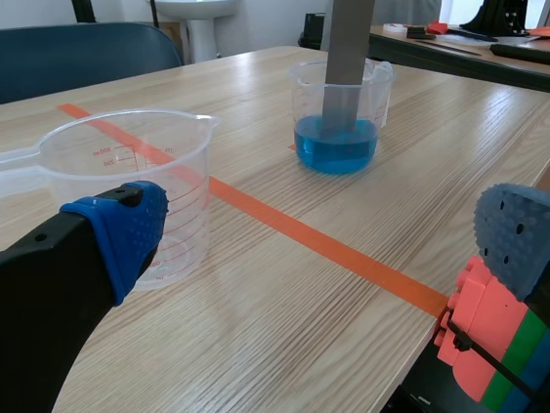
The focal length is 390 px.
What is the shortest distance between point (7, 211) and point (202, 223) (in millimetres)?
187

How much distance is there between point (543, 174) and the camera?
37.5cm

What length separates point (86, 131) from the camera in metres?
0.235

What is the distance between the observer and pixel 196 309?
222mm

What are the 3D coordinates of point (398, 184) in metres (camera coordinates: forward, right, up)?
(0.346, 0.112, 0.020)

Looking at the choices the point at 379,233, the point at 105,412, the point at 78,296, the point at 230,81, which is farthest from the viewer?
the point at 230,81

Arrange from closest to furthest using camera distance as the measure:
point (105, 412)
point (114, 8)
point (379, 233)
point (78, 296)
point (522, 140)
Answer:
point (78, 296) → point (105, 412) → point (379, 233) → point (522, 140) → point (114, 8)

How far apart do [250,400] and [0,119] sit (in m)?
0.495

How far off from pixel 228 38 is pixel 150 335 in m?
2.622

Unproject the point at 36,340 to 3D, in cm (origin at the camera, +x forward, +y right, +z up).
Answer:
(6.9, -4.2, -2.4)

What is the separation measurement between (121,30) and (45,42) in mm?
129

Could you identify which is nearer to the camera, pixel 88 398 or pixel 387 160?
pixel 88 398

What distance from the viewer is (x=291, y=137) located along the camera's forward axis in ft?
1.430

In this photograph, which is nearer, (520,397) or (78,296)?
(78,296)

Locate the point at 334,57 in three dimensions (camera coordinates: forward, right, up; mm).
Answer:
(317, 50, 124)

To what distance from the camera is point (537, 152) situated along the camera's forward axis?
1.326 ft

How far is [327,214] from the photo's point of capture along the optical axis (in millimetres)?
304

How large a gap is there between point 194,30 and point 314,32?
738 millimetres

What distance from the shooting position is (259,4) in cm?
249.1

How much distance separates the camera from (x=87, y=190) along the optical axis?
0.590 ft

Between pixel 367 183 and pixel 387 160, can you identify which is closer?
pixel 367 183

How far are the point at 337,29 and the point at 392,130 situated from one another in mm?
183

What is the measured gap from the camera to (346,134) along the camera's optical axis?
0.325 m
